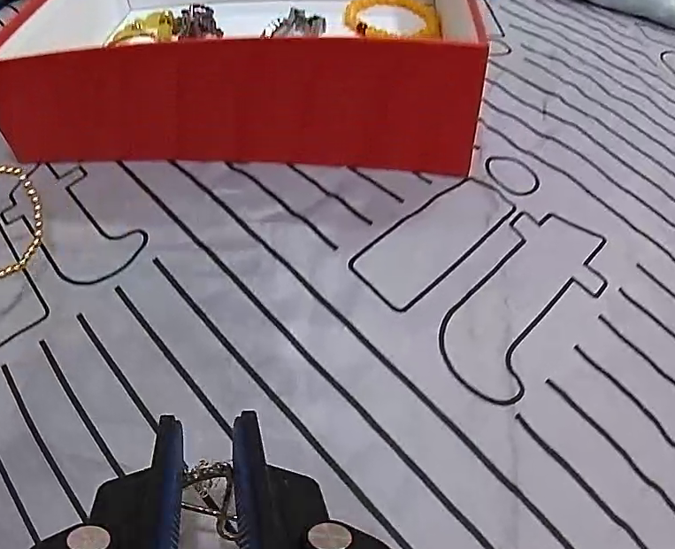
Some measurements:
depth to the spot at 513,92: 0.28m.
depth to the spot at 375,149: 0.23m.
depth to the spot at 438,441: 0.17m.
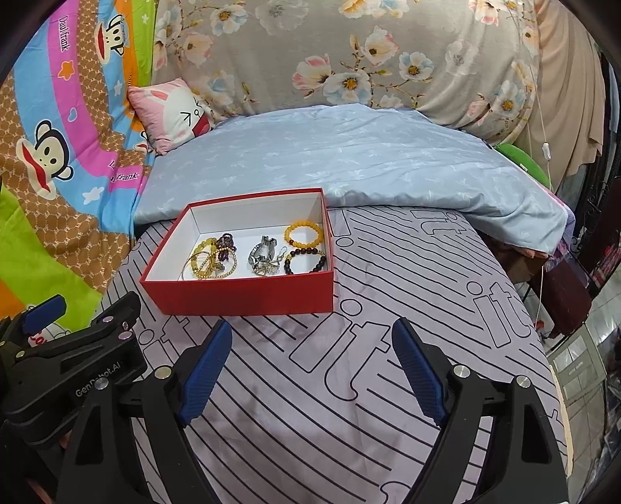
depth to the spot at 451,371: 0.07m.
depth to the spot at 394,432: 0.17m.
depth to the spot at 419,270: 0.31m.
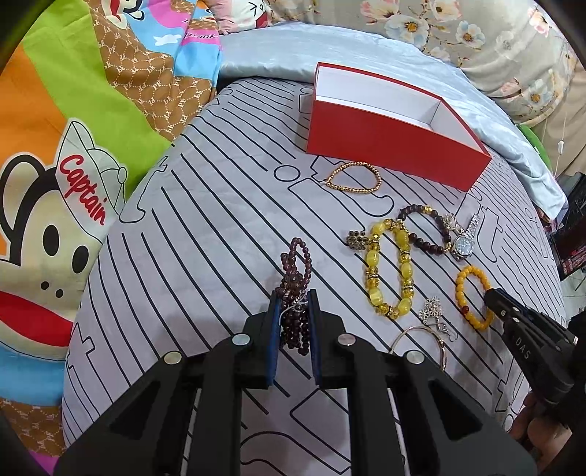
depth to the spot at 303,144: 0.25m.
depth to the spot at 297,216: 0.19m.
depth to the spot at 368,50: 0.53m.
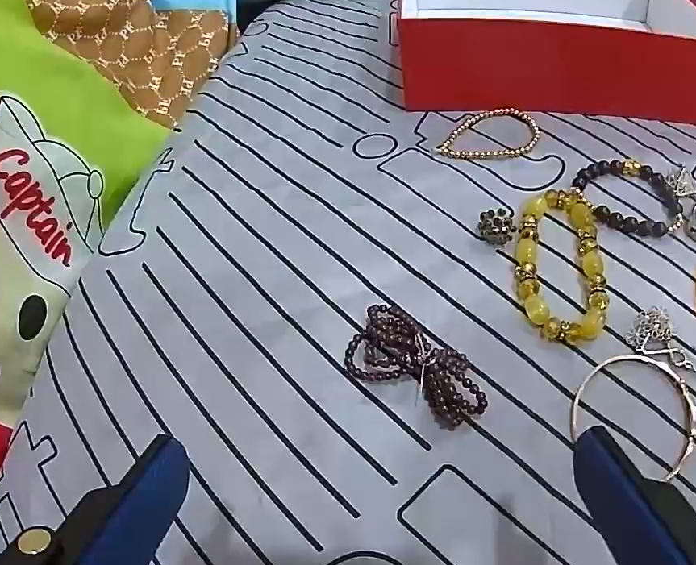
depth to the spot at 211,291: 0.24m.
depth to the spot at 284,4: 0.46m.
depth to the spot at 174,198: 0.28m.
